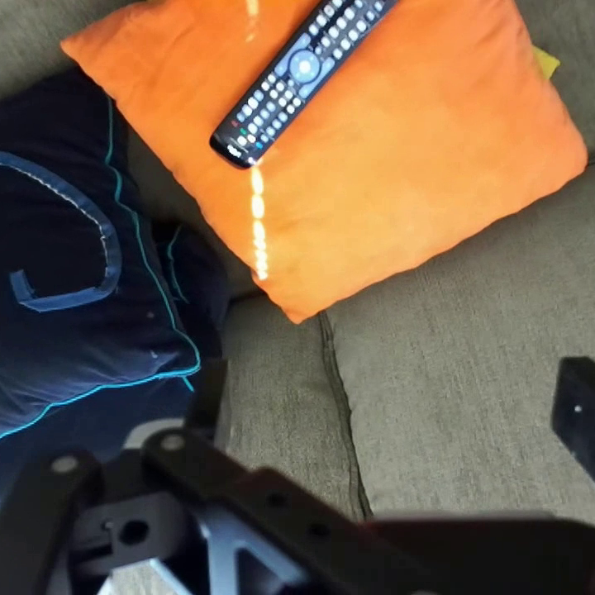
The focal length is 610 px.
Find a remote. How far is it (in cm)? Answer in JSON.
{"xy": [339, 23], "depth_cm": 51.2}
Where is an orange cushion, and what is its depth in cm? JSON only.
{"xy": [430, 141], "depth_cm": 57.2}
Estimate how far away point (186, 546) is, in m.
0.117
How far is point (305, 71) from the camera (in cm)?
52.8
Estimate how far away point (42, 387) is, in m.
0.634
